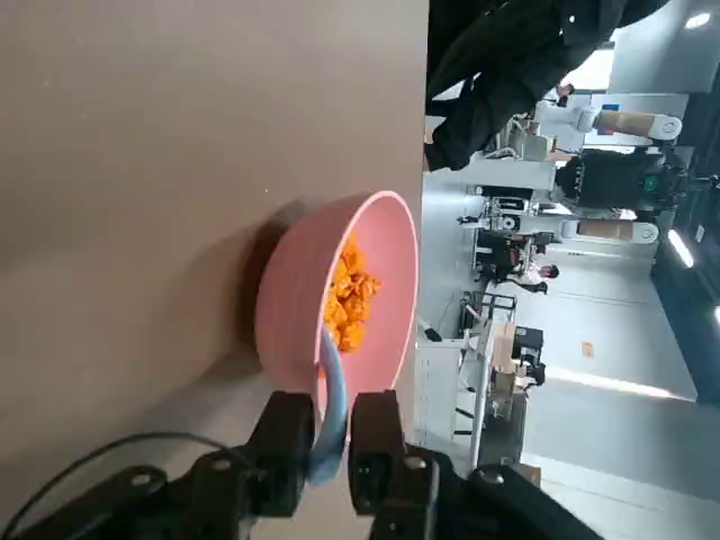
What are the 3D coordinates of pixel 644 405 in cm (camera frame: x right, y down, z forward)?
(363.2, 169.6, 558.3)

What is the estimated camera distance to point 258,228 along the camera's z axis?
225mm

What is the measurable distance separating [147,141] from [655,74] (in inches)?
364.39

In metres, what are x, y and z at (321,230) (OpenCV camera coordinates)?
(-0.020, -0.021, 0.203)

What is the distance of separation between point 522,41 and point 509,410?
2.103 m

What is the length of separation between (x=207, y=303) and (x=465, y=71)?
40.31 inches

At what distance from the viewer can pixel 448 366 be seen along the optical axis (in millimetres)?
2513

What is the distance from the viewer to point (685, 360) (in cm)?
623.3

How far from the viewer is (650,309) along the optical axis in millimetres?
7147

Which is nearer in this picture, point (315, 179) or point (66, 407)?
point (66, 407)

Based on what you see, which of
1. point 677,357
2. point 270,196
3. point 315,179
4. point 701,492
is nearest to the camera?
point 270,196

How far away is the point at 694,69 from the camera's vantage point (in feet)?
22.872

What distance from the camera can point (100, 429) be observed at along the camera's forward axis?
154 mm

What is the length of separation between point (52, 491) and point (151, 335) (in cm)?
5.8

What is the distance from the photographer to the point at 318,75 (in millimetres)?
260

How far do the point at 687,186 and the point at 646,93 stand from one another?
7323 mm

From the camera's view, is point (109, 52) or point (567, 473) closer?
point (109, 52)

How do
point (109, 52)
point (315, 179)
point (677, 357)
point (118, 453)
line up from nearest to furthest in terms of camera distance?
point (109, 52)
point (118, 453)
point (315, 179)
point (677, 357)

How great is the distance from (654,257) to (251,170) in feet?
31.560

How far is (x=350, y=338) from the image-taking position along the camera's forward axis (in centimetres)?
28.5

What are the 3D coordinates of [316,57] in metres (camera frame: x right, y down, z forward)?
(-0.028, -0.128, 0.256)

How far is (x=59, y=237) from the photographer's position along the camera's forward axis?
0.132 m

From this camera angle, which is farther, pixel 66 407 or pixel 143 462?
pixel 143 462
